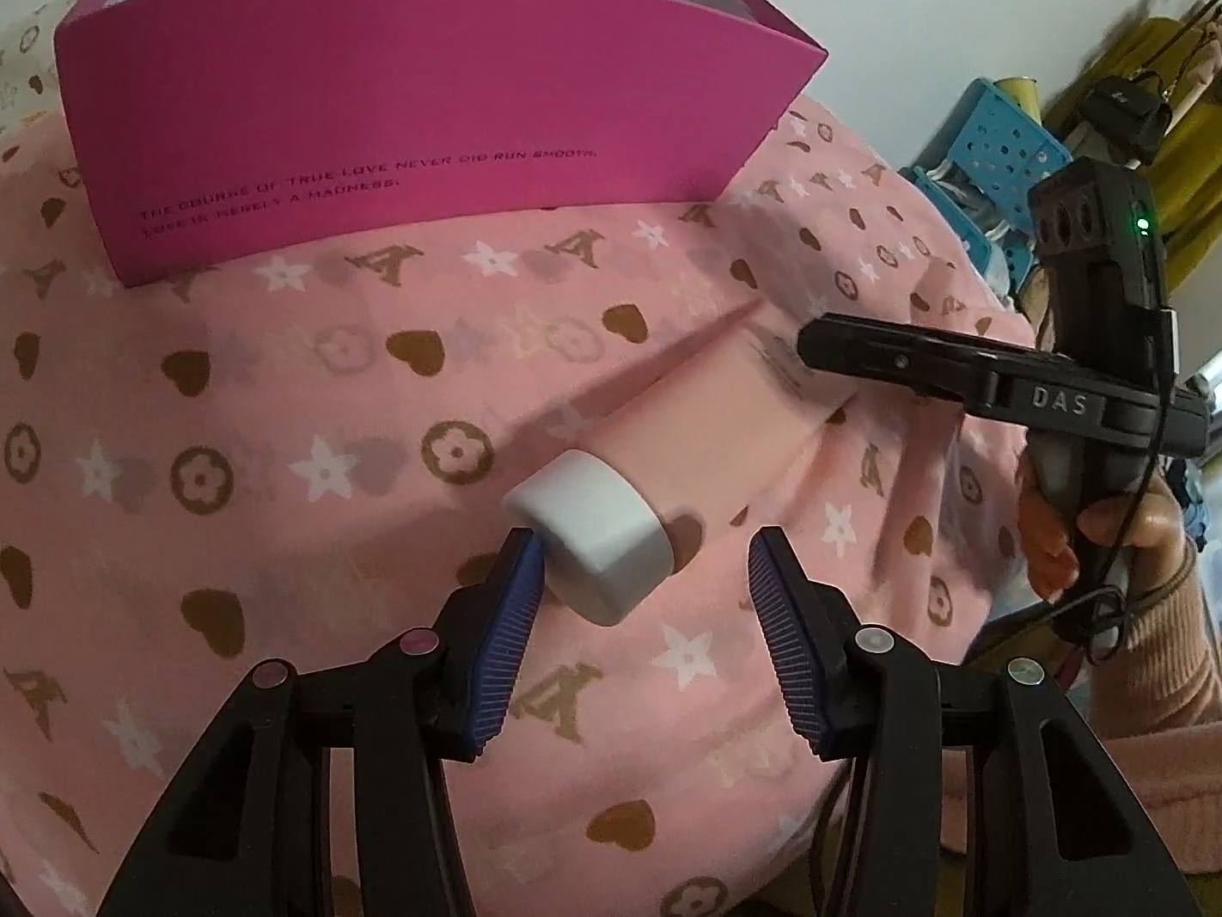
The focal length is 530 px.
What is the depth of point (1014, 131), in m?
0.610
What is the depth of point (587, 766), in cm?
11.3
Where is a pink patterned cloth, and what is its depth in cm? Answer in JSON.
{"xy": [214, 473], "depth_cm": 10.9}
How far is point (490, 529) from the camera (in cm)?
13.8
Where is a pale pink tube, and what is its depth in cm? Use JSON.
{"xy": [625, 507], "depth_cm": 12.3}
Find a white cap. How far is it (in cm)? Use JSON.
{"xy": [610, 553], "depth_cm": 11.4}
